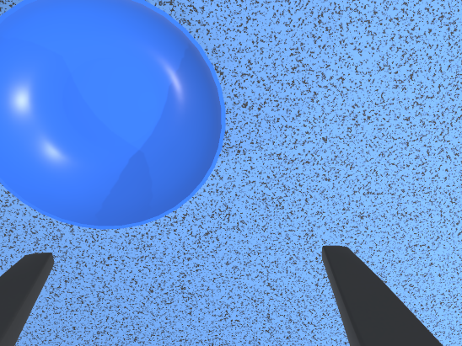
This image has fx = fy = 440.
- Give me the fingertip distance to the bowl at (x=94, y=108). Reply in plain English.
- The gap is 270 mm.
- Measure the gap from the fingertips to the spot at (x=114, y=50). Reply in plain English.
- My estimate: 262 mm.
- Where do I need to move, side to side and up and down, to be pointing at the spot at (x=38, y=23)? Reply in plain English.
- 121 mm to the left and 32 mm up in the end effector's frame.
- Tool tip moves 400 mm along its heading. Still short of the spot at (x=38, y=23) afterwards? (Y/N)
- N.
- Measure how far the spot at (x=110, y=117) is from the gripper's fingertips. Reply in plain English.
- 268 mm in a straight line.
